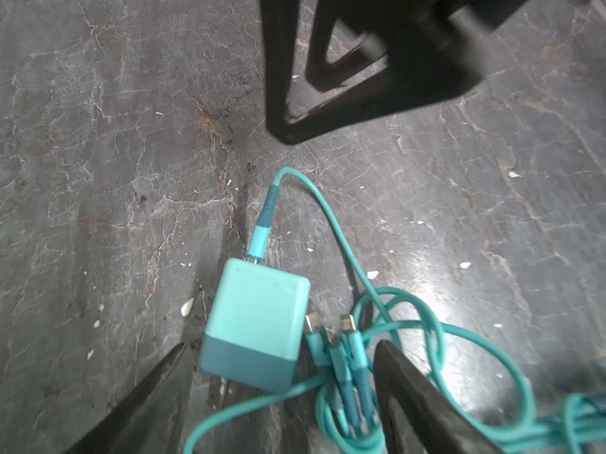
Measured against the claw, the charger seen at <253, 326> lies left.
